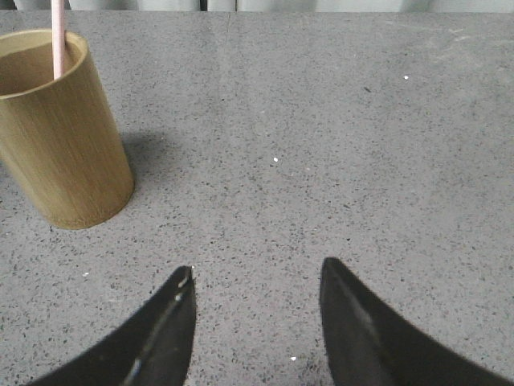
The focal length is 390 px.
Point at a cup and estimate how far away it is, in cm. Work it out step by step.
Position in the image: (61, 149)
Edge pixels: (21, 32), (85, 226)
Apparent span = √((85 - 21)² + (226 - 32)²) = 204 px
True span ≈ 14.6 cm
Depth = focal length · true span / apparent span = 390 · 14.6 / 204 = 27.9 cm
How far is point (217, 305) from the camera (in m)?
0.276
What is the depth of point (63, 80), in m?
0.234
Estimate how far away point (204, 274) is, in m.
0.292
